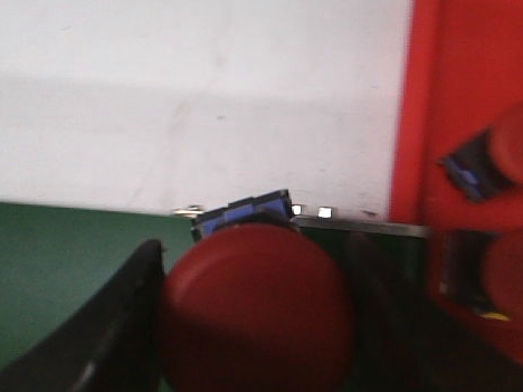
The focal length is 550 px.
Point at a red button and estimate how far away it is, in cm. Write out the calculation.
Position in the image: (256, 332)
Endpoints: (159, 317), (352, 317)
Size in pixels = 352 - 159 = 193 px
True size ≈ 3.2 cm
Distance = focal length × true size / size in pixels = 550 × 3.2 / 193 = 9.1 cm
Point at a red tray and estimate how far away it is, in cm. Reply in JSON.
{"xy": [512, 28], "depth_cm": 31.9}
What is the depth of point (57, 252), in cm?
23.5
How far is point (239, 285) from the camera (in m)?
0.09
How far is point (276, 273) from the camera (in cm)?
9.1
